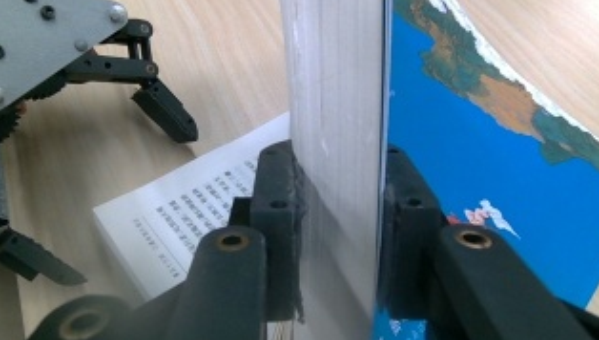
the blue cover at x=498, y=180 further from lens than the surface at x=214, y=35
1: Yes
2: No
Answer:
2: No
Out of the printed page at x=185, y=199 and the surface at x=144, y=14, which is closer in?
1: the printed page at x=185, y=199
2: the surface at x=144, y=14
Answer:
1: the printed page at x=185, y=199
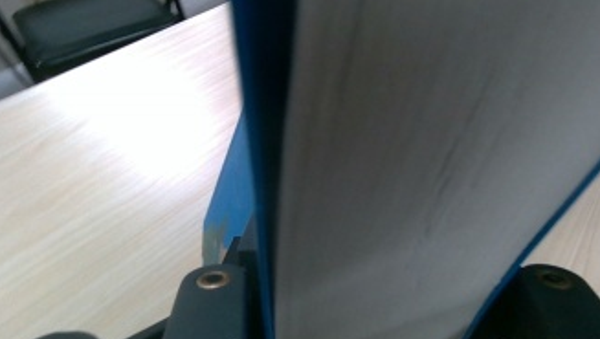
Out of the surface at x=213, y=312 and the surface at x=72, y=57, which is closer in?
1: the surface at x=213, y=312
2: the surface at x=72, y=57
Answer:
1: the surface at x=213, y=312
